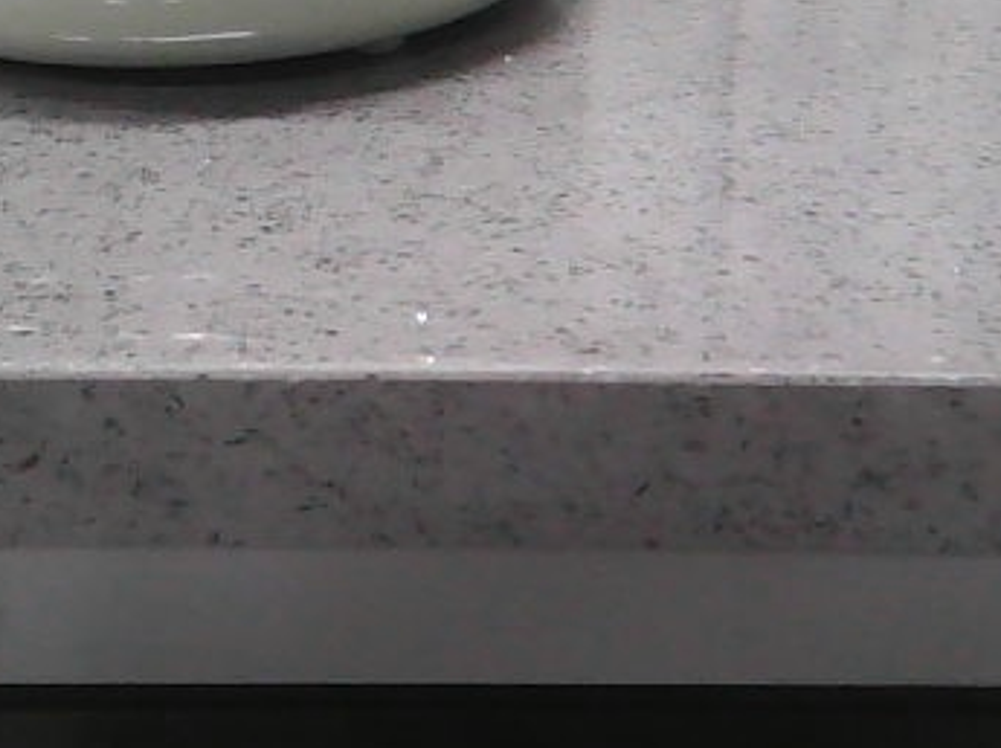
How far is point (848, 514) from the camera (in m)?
0.262
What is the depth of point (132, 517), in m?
0.263
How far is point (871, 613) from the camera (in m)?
0.296
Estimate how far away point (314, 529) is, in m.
0.264
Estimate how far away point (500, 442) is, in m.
0.256
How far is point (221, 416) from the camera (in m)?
0.255
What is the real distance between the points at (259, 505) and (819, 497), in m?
0.102
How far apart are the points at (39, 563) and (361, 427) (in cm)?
8.4
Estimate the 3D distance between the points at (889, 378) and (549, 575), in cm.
8.4
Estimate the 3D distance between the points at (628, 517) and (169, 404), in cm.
8.6
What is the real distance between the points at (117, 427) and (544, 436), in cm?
7.6
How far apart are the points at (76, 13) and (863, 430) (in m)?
0.197
